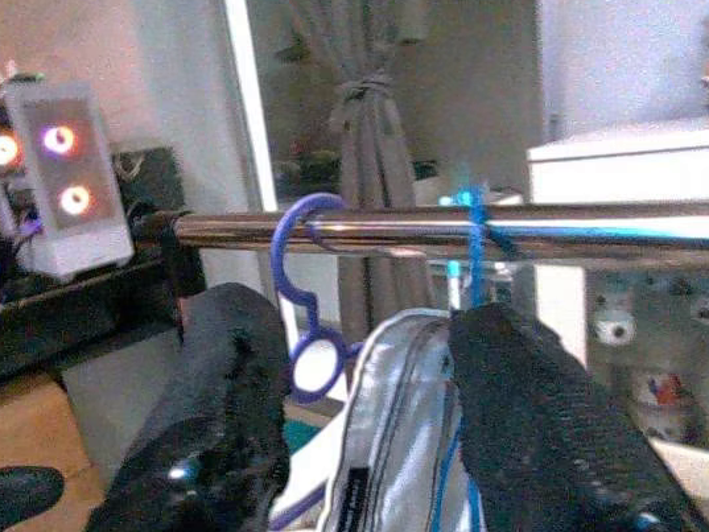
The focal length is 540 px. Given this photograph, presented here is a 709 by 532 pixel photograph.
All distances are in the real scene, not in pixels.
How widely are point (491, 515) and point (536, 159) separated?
69.1cm

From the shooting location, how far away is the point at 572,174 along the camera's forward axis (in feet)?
2.252

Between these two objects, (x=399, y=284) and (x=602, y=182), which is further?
(x=399, y=284)

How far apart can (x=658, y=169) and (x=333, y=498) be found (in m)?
0.547

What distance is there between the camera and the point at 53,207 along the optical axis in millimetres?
1176

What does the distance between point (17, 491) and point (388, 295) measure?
3.202ft

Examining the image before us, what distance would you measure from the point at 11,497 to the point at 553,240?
0.716 ft

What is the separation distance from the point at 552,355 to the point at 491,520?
0.082 ft

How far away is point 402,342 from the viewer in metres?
0.286

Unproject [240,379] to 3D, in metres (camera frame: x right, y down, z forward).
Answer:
(-0.015, 0.015, 0.072)

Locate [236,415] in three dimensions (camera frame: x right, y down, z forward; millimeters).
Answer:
(-15, 19, 67)

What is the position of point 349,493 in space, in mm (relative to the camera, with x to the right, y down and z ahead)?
(-3, 122, 286)

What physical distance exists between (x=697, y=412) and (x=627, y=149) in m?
0.429

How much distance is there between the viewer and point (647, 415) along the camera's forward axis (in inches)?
32.47

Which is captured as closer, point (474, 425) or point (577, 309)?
point (474, 425)

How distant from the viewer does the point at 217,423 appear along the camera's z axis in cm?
6.5

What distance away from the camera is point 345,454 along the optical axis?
284 mm

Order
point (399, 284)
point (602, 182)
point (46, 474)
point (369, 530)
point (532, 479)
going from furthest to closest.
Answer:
point (399, 284), point (602, 182), point (369, 530), point (46, 474), point (532, 479)

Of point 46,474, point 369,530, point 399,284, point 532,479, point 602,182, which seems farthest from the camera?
point 399,284

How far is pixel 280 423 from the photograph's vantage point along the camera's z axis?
0.078 meters

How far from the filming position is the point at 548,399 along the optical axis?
6.8cm

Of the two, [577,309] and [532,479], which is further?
[577,309]

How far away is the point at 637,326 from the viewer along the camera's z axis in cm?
77.5
